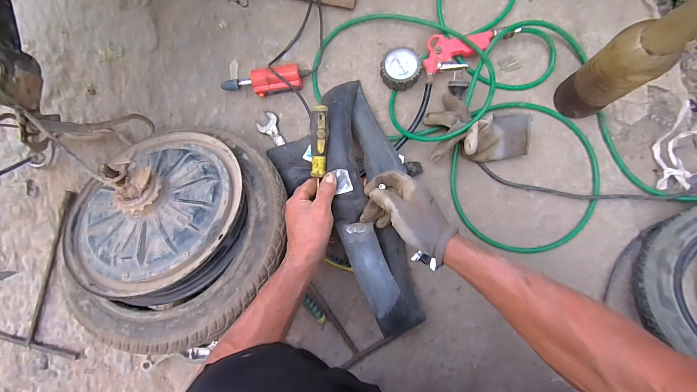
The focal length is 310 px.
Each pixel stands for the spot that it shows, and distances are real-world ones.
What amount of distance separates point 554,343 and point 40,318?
813mm

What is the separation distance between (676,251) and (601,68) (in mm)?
308

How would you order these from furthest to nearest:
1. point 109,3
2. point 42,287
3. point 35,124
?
1. point 109,3
2. point 42,287
3. point 35,124

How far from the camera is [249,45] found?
0.602 meters

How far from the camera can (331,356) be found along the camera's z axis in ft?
1.772

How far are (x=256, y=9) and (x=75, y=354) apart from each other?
730 mm

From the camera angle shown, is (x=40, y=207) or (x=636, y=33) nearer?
(x=636, y=33)

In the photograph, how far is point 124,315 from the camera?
1.350ft

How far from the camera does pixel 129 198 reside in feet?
1.319

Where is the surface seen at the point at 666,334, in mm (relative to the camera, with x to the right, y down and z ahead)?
(449, 195, 438)

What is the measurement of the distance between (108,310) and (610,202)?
79.1 centimetres

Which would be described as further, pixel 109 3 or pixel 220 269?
pixel 109 3

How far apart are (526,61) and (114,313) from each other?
77.4cm

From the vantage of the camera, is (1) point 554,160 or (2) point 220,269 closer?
(2) point 220,269

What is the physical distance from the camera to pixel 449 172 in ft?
1.792

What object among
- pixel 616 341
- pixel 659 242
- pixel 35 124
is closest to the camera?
pixel 616 341

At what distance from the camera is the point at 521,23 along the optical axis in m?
0.541

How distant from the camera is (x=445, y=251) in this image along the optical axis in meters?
0.391

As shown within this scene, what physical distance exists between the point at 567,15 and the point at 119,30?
874 millimetres

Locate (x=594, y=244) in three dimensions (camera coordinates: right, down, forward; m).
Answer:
(0.422, 0.083, 0.530)

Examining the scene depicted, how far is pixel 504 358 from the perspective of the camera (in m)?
0.521

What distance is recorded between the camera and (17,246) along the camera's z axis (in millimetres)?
586

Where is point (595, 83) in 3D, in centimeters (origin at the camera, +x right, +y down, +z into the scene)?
(36.2, -16.4, 45.1)
